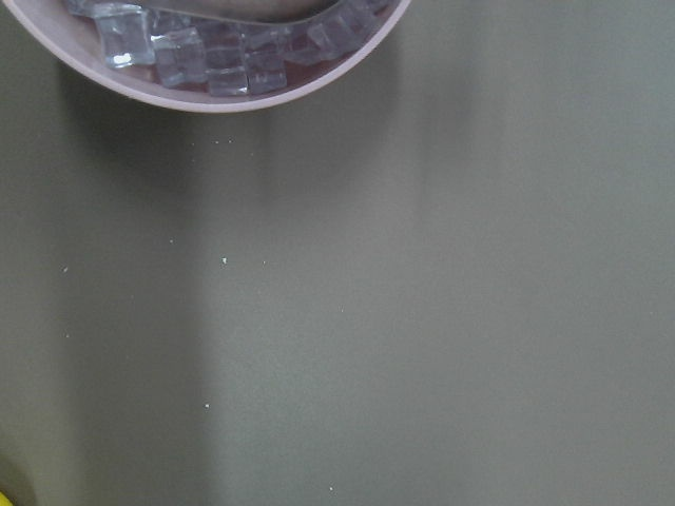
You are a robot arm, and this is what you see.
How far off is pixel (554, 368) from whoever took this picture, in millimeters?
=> 342 mm or so.
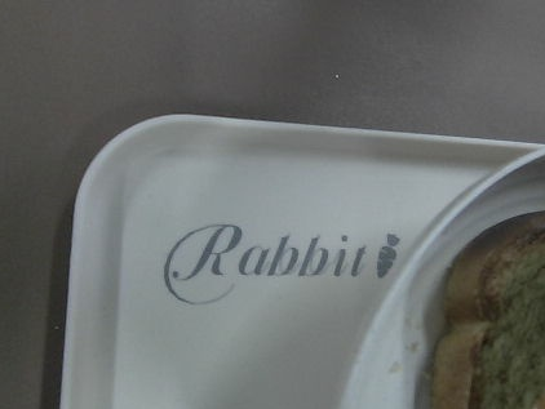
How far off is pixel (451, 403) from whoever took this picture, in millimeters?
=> 172 mm or so.
